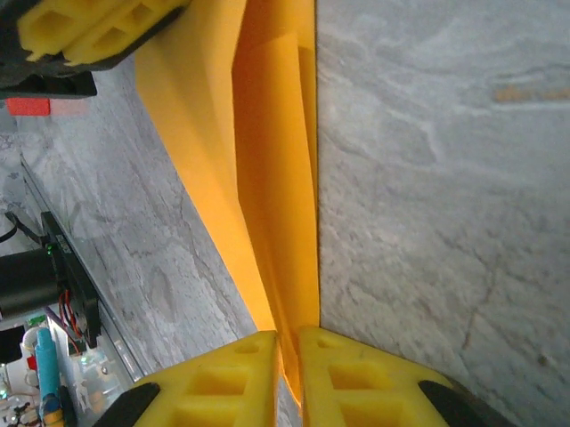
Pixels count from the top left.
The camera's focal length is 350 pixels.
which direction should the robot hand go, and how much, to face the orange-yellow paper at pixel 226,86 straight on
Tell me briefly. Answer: That's 2 centimetres to the left and 6 centimetres up.
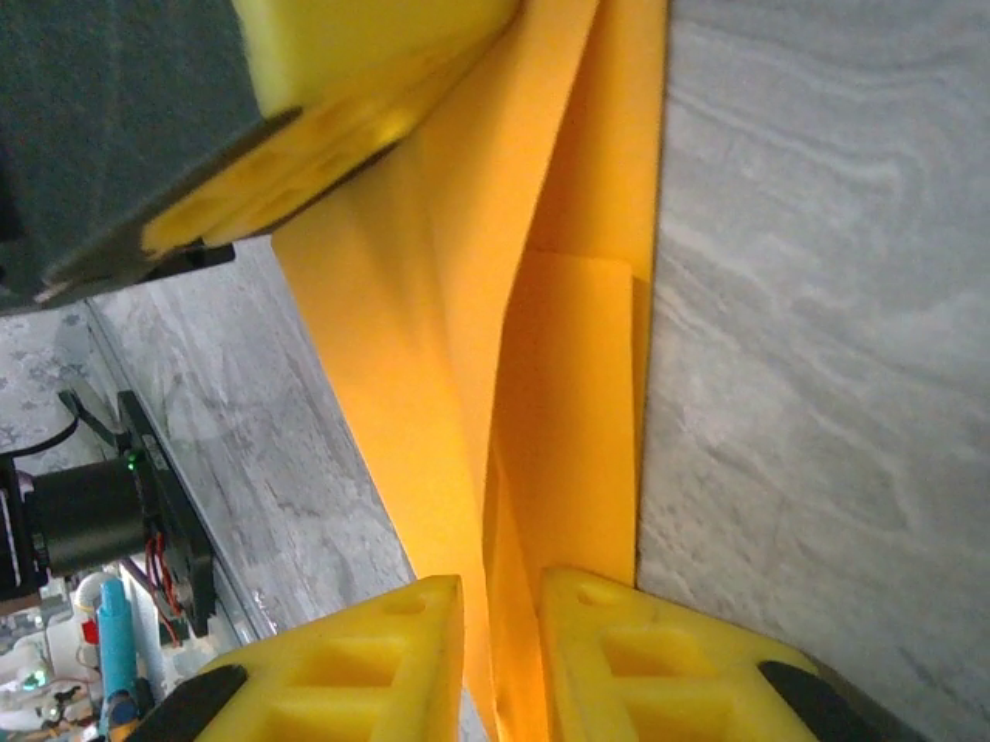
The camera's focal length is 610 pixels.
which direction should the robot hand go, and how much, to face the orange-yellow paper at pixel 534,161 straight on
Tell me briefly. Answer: That's 0 centimetres to the right and 6 centimetres up.
